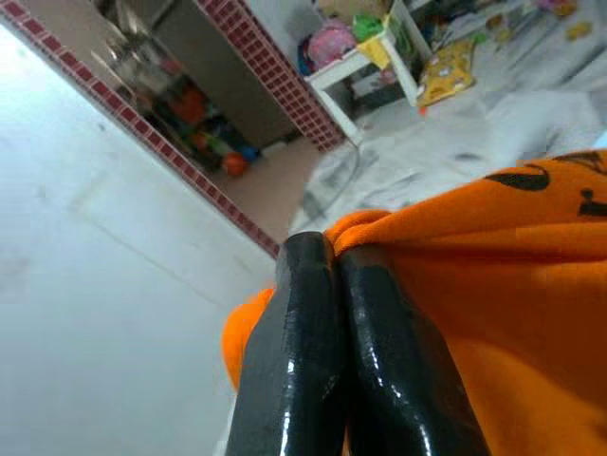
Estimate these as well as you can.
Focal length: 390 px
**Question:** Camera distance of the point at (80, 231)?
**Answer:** about 96 cm

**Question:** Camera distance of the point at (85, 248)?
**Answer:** about 96 cm

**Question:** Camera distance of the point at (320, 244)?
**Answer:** about 9 cm

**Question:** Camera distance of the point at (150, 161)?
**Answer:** about 115 cm

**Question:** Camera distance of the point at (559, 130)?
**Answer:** about 114 cm

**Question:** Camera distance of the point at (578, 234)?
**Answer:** about 9 cm

